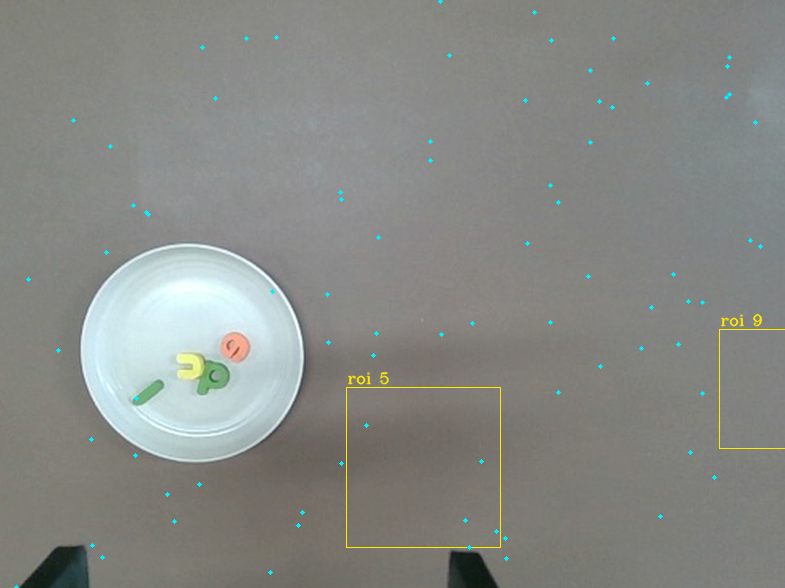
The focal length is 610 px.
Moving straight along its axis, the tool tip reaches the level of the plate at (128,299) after 40 cm.
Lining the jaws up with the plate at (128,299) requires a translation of 15 cm to the left and 5 cm up.
